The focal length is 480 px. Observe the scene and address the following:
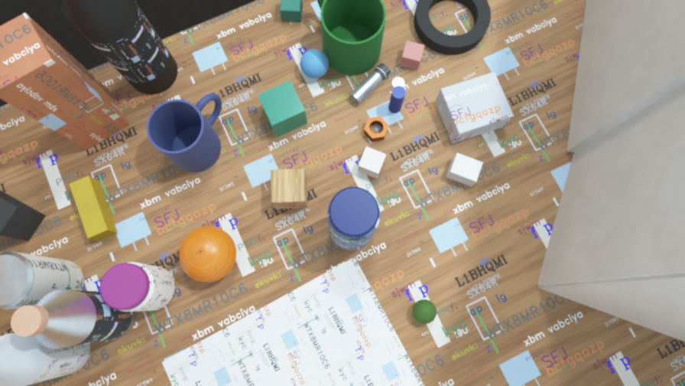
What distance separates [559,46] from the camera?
76.1cm

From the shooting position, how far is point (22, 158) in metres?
0.718

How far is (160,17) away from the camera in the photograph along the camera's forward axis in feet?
3.644

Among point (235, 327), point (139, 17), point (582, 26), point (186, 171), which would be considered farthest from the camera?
point (582, 26)

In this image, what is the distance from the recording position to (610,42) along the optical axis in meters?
0.653

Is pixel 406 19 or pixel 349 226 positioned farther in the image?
pixel 406 19

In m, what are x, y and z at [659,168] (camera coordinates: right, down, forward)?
(0.313, -0.024, 0.478)

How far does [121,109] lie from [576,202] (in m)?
0.669

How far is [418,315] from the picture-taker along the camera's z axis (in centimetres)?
64.3

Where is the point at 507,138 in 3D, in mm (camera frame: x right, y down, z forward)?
(247, -82, 727)

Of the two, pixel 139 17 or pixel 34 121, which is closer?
pixel 139 17

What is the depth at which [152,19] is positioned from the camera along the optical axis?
3.622ft

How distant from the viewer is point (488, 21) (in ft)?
2.438

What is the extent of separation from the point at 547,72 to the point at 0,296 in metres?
0.796

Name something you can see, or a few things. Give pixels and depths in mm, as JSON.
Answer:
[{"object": "ball", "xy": [424, 311], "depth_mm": 640}, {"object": "can", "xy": [34, 278], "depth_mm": 566}, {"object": "box", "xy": [54, 86], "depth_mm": 570}, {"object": "jar", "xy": [352, 217], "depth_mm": 562}]

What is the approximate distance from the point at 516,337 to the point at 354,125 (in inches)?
14.88

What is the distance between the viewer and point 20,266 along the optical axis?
56.3 centimetres

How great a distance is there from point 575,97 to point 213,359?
0.648 metres
